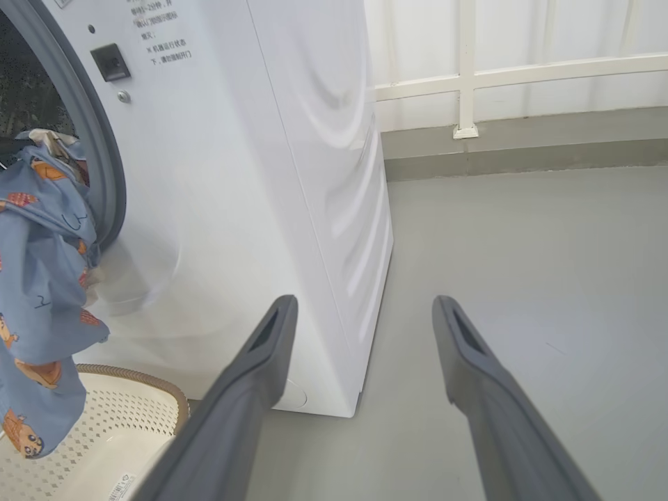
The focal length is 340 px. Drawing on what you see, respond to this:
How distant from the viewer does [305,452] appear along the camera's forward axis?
0.44 metres

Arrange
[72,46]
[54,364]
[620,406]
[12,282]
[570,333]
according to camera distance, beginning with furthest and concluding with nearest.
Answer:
[570,333]
[620,406]
[54,364]
[12,282]
[72,46]

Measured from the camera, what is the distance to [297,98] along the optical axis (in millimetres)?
277

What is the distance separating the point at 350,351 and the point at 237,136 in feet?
0.96

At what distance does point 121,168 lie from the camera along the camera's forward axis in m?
0.29

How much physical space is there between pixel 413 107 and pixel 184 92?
0.89 meters

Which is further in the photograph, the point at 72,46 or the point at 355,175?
the point at 355,175

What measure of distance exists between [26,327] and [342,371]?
0.29m

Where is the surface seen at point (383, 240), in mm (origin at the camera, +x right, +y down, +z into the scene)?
(91, -18, 625)

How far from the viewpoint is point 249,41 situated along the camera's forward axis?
0.22 metres

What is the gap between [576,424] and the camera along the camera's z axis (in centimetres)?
37.8

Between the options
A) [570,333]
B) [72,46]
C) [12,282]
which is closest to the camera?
[72,46]

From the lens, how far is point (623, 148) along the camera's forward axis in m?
0.76

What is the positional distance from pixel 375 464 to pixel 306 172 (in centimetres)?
35.0

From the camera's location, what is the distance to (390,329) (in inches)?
22.08

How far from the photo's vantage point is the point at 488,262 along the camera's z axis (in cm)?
62.7

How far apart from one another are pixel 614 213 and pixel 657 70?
1.384ft

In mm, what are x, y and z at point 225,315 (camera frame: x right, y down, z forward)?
(-110, 66, 351)

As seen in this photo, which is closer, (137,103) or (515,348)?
(137,103)

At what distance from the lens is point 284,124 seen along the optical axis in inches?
10.17

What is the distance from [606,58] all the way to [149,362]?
113.2 cm

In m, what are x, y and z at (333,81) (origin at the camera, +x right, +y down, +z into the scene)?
(0.000, -0.176, 0.355)

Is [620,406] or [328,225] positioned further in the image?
[620,406]
